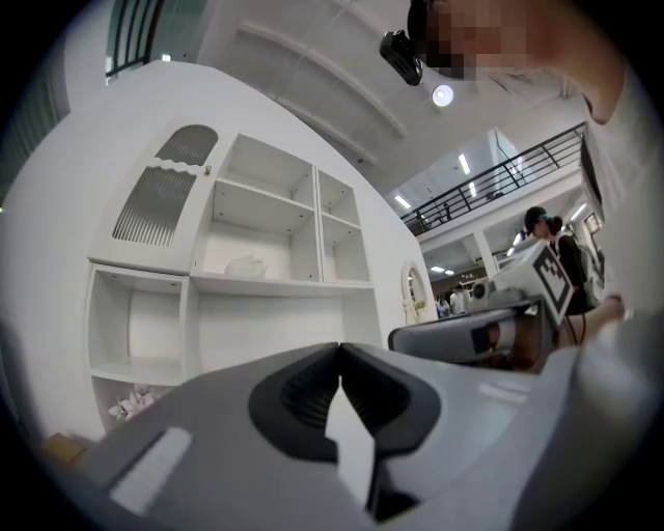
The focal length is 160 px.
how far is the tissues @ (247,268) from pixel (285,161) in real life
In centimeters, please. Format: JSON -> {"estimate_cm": 61}
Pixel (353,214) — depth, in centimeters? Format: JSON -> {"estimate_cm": 88}
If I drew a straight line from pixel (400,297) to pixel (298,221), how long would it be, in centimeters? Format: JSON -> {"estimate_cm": 116}
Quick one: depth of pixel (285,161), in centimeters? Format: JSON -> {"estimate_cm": 69}
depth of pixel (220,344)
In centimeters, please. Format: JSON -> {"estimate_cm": 46}
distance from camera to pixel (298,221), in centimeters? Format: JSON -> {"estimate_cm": 69}
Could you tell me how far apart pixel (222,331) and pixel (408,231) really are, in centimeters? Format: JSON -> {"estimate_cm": 234}
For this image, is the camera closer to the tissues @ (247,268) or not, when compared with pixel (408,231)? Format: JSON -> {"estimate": true}
